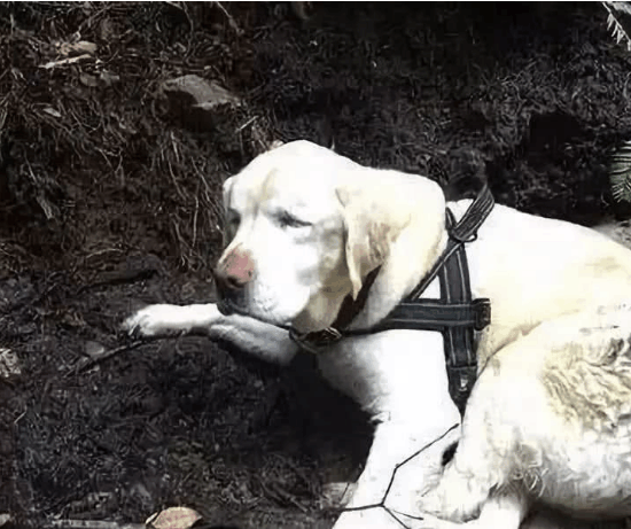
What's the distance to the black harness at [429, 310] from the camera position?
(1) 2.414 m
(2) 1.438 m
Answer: (1)
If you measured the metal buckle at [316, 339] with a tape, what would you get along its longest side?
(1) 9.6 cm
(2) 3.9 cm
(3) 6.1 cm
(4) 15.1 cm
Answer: (3)
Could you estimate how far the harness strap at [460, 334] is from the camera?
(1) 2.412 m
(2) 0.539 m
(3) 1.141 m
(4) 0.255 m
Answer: (1)
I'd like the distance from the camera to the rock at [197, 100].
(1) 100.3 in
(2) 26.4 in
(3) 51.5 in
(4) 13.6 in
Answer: (1)
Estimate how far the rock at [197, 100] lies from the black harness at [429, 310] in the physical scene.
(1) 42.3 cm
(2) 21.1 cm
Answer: (1)
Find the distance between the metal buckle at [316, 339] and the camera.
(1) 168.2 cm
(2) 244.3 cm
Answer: (2)
